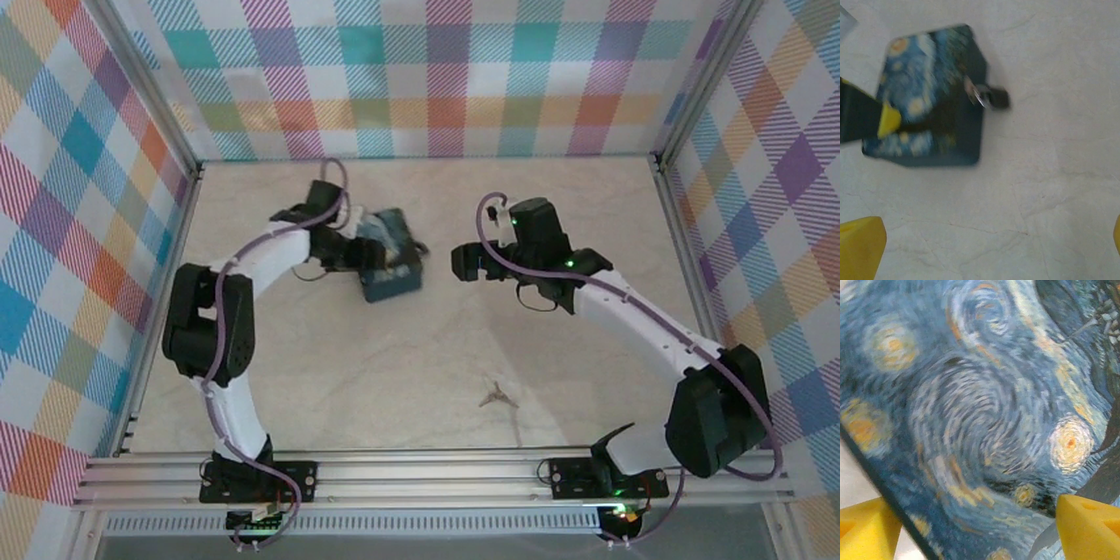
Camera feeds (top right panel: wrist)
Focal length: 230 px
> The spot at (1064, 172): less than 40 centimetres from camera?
yes
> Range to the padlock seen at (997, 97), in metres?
0.296 metres
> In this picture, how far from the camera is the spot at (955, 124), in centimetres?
25.3 centimetres
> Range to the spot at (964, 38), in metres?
0.285 metres
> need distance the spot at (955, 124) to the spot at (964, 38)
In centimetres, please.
11.3 centimetres
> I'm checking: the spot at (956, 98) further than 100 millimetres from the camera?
yes
